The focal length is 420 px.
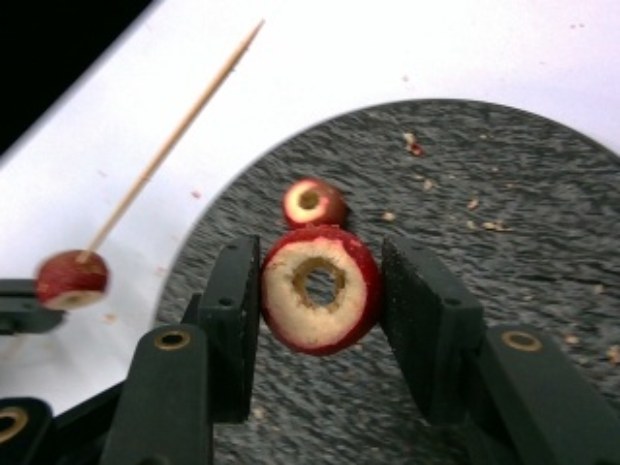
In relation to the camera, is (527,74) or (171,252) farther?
(171,252)

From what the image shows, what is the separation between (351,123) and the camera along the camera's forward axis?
21.5 cm

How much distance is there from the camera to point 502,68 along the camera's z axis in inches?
8.75

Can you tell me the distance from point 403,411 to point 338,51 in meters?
0.226

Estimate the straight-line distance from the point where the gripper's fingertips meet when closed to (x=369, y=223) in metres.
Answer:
0.088

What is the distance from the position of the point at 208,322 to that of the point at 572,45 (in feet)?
0.757

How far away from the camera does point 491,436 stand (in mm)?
62

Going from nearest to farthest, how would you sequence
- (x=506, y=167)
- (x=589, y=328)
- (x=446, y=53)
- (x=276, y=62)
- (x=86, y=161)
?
(x=589, y=328)
(x=506, y=167)
(x=446, y=53)
(x=276, y=62)
(x=86, y=161)

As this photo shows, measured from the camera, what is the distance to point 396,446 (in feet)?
0.489

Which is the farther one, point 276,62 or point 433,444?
point 276,62

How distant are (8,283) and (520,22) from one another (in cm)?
30.4

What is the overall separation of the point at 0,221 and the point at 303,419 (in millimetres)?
338

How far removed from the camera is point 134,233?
274 millimetres

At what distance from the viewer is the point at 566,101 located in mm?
199

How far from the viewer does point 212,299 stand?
0.072 metres

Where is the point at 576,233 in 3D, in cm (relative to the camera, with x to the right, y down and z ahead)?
(9.5, 0.0, 15.5)

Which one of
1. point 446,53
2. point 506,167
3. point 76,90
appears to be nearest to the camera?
point 506,167

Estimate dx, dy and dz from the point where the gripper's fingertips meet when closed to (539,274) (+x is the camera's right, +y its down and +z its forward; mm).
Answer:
(80, 9, 44)

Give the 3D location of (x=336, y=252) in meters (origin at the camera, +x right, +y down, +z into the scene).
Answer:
(0.006, 0.005, 0.095)

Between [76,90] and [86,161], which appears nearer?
[86,161]

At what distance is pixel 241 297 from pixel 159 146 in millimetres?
270

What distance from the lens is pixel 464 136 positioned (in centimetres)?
19.0

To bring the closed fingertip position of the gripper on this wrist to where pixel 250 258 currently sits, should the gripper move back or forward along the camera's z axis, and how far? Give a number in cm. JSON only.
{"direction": "back", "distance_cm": 2.5}

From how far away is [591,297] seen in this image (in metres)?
0.145

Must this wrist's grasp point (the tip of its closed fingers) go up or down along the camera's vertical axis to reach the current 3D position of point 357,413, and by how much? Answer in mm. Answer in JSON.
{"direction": "down", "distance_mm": 62}

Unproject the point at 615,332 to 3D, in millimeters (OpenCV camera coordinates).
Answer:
(95, 31, 137)

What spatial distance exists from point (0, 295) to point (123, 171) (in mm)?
139
